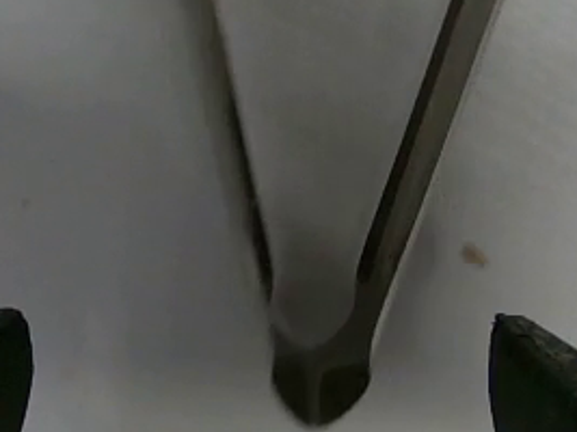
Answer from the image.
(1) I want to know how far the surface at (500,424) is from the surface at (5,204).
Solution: 109 mm.
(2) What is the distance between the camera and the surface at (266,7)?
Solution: 154 mm.
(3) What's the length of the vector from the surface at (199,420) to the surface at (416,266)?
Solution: 67 mm.
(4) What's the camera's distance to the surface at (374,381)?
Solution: 193 mm.
